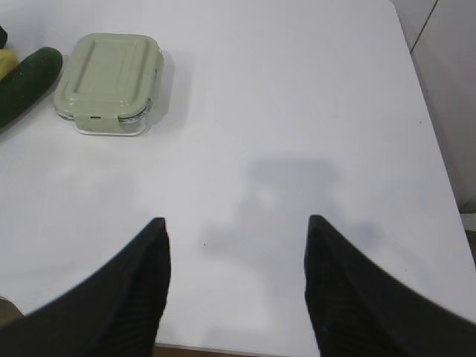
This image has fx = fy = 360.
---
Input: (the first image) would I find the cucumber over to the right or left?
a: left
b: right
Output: a: left
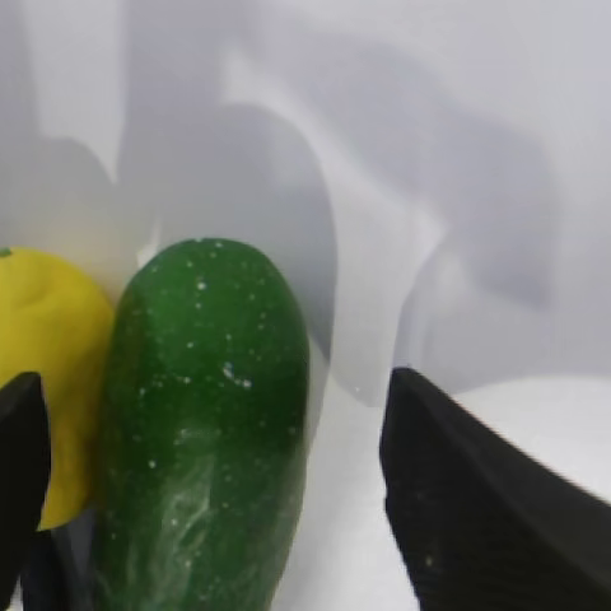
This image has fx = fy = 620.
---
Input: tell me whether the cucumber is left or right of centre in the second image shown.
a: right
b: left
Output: b: left
